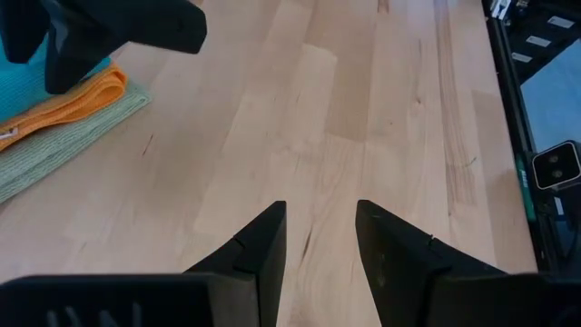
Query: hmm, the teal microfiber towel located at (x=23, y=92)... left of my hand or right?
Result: Left.
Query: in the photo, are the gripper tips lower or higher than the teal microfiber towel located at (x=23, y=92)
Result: Lower.
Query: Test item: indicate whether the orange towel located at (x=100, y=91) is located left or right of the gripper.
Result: Left.
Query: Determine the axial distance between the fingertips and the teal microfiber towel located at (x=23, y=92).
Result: About 127 millimeters.
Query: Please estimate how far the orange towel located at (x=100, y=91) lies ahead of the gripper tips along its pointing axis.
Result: About 160 millimeters.
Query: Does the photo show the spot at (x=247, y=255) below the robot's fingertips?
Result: Yes.
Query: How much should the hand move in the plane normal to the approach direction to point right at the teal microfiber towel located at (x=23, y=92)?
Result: Left by 213 millimeters and up by 33 millimeters.
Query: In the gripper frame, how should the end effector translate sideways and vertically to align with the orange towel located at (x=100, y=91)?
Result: Left by 176 millimeters and up by 31 millimeters.
